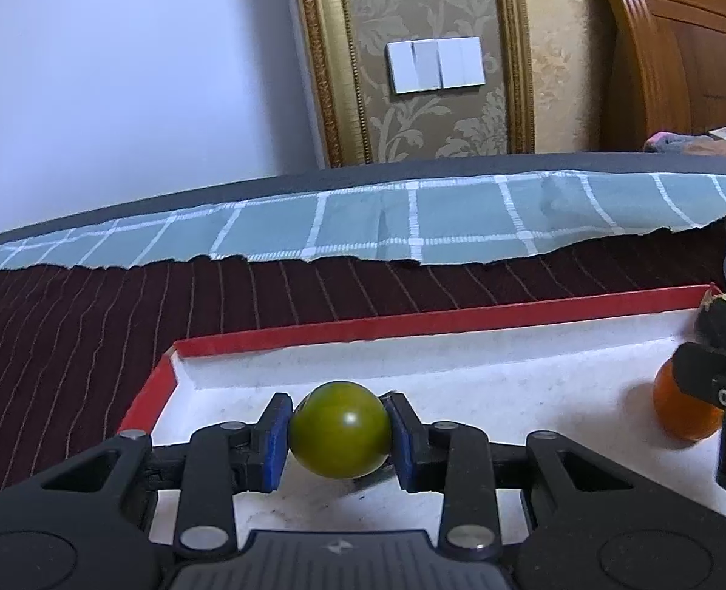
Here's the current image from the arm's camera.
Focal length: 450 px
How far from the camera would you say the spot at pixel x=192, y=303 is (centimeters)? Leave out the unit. 32.2
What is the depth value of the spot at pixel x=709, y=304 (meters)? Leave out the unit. 0.134
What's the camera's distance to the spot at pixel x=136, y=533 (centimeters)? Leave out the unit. 5.6
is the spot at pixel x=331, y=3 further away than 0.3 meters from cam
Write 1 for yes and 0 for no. 1
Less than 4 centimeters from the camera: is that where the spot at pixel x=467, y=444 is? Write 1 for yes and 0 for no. 0
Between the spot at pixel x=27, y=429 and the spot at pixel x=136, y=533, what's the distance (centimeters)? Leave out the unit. 25.1
